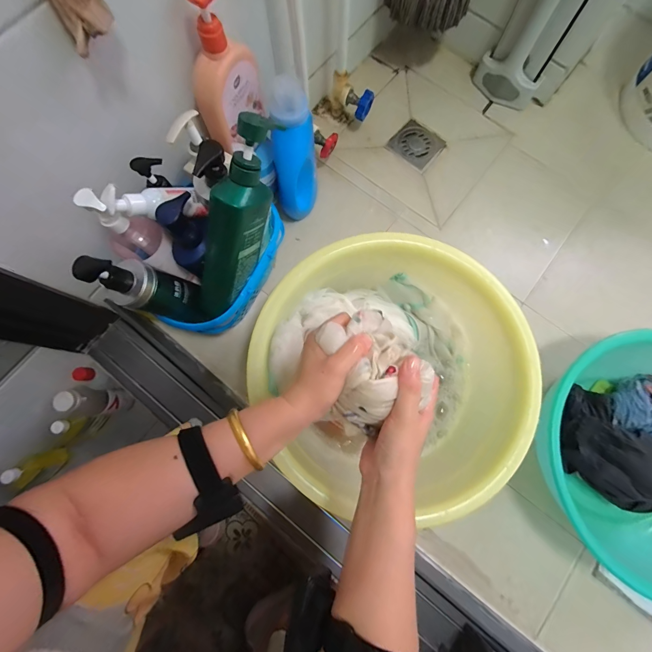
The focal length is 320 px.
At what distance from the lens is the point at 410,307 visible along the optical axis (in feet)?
1.69

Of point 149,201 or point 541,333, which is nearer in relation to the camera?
point 149,201

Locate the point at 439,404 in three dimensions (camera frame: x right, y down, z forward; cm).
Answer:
(19.3, 13.3, 53.9)

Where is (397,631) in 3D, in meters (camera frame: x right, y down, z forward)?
(0.054, 0.232, 0.241)

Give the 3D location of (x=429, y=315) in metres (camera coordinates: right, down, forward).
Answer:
(0.170, -0.018, 0.522)

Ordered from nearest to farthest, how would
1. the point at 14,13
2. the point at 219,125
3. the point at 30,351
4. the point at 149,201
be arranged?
the point at 14,13
the point at 149,201
the point at 219,125
the point at 30,351

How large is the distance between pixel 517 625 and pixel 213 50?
0.94 metres

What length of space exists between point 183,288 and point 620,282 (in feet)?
2.64

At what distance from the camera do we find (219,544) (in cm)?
70.3

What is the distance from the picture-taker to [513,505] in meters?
0.53

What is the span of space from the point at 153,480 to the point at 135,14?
0.48m

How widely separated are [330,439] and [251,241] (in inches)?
13.27

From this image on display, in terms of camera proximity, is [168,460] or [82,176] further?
[82,176]

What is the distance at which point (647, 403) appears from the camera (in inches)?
20.19

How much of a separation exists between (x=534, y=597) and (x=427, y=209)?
2.328ft

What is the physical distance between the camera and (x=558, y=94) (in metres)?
0.73

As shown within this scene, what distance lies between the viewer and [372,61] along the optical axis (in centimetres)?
72.4

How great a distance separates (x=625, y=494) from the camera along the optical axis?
0.49 metres

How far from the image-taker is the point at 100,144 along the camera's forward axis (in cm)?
41.9

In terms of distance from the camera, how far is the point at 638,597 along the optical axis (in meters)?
0.56

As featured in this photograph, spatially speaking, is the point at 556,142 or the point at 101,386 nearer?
the point at 101,386

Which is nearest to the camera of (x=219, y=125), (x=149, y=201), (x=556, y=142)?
(x=149, y=201)

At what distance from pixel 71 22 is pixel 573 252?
833mm
